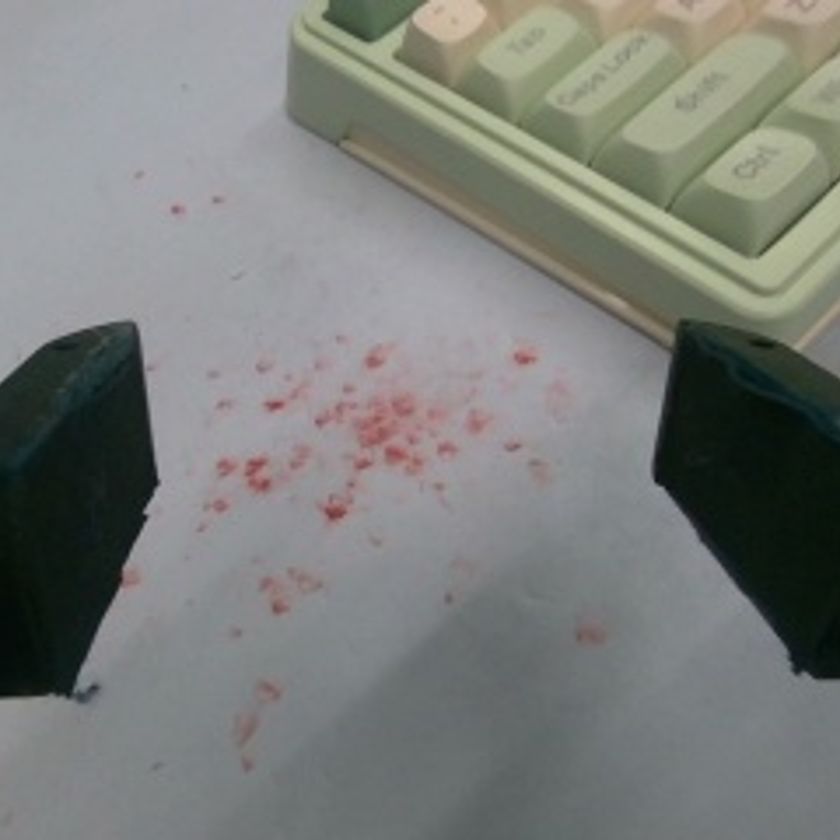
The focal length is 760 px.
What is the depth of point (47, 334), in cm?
19.7
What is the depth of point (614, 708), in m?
0.121
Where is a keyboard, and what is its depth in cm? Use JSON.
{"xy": [705, 148], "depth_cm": 13.9}
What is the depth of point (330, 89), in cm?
19.1
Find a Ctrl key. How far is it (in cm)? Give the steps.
Pixel: (768, 180)
Edge pixels: (710, 234), (807, 137)
Size in pixels = √((807 - 710)² + (234 - 137)²) = 137 px
Real size ≈ 2.3 cm
Distance = focal length · real size / size in pixels = 760 · 2.3 / 137 = 12.8 cm
